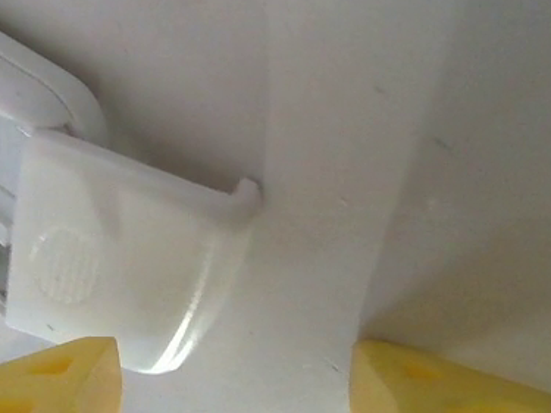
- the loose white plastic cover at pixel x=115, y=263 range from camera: 0.083m
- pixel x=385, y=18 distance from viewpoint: 0.064m
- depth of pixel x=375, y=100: 0.070m
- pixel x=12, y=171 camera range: 0.093m
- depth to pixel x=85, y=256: 0.084m
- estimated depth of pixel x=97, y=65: 0.086m
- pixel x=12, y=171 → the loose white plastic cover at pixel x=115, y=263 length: 0.027m
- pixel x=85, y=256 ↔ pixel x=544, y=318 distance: 0.062m
